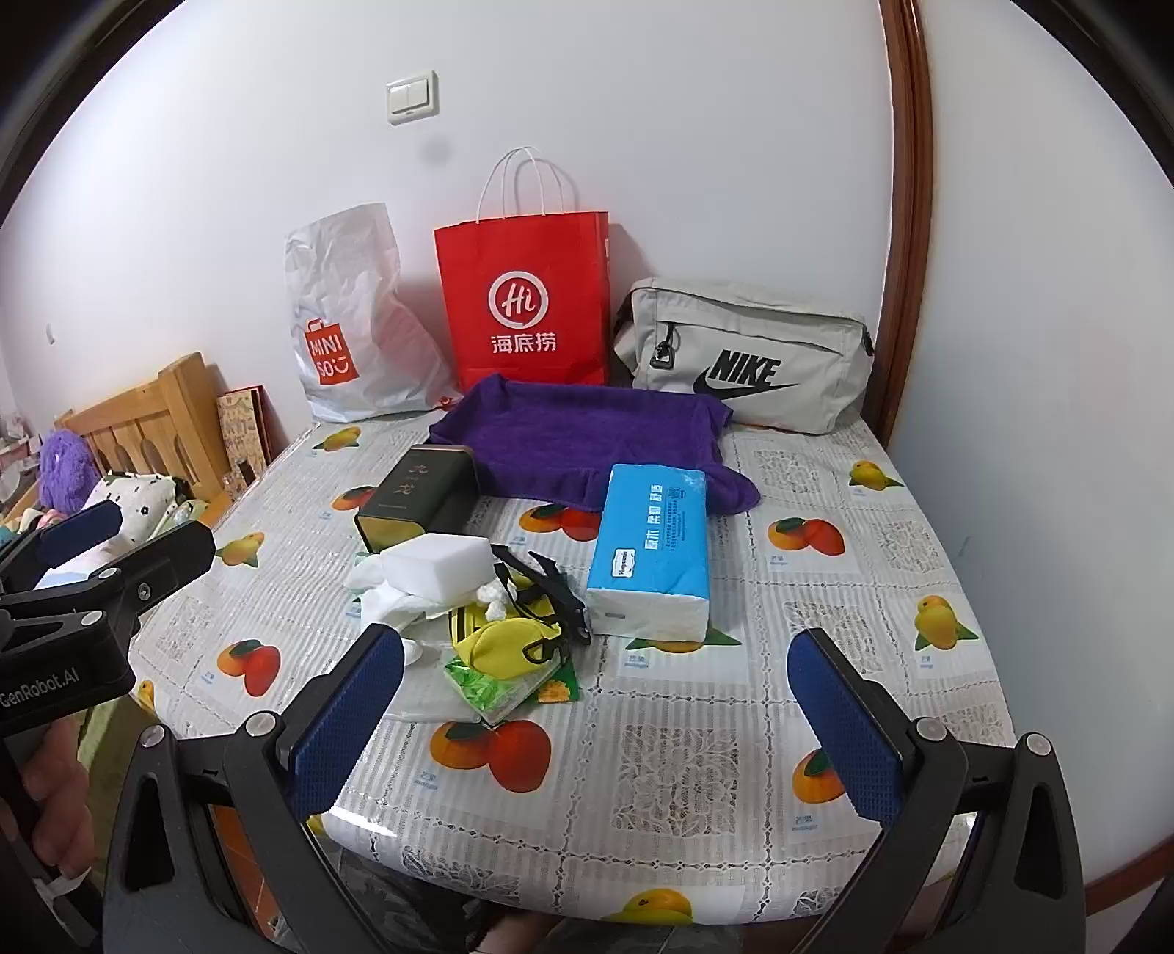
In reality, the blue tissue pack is 0.085 m wide.
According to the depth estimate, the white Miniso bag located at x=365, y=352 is 0.547 m from the camera.
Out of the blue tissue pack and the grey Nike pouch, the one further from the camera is the grey Nike pouch.
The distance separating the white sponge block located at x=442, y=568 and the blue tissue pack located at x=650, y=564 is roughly 0.145 m.
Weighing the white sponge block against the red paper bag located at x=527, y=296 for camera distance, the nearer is the white sponge block.
